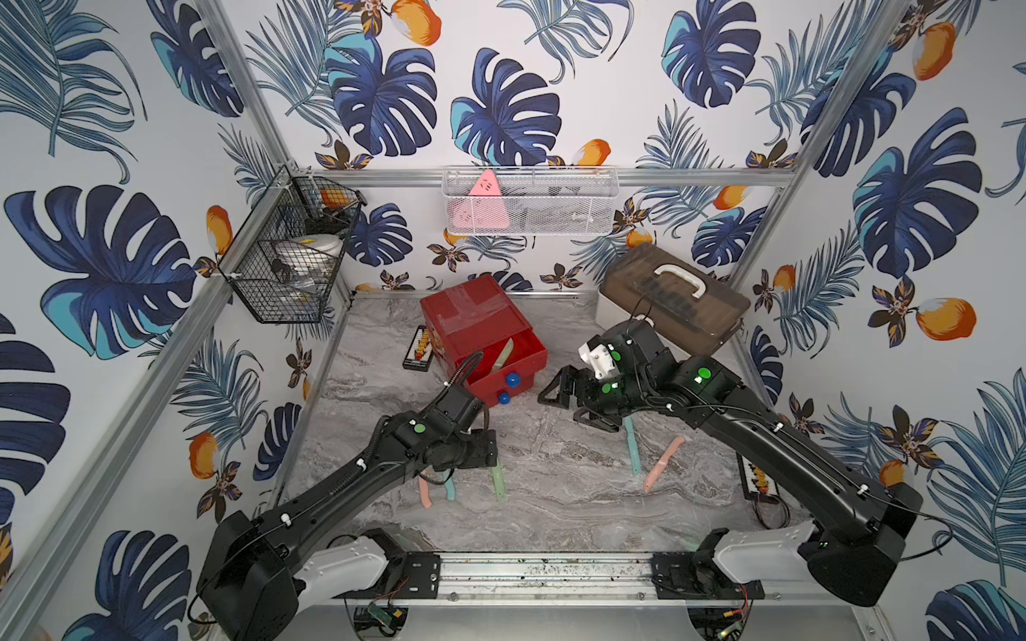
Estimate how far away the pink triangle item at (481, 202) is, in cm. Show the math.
Endpoints: (481, 176), (481, 229)
Real span ≈ 11.6 cm
Span in pixels = 229 − 176 = 53 px
Focal length ≈ 400 px
Distance from the camera = focal length × real span ÷ span in pixels = 400 × 11.6 ÷ 53 = 87.5 cm
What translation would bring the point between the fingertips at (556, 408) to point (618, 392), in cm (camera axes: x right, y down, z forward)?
7.9, -4.3, -11.4
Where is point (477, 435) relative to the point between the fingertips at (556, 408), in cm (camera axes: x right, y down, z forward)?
-14.1, 5.4, 2.5
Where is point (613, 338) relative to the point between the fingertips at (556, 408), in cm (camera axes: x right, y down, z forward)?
6.1, -12.2, -15.7
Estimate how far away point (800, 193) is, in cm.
95.8
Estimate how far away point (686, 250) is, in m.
1.115
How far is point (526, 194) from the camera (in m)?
1.040
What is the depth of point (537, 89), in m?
0.818
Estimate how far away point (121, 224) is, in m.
0.554
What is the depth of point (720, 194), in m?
1.012
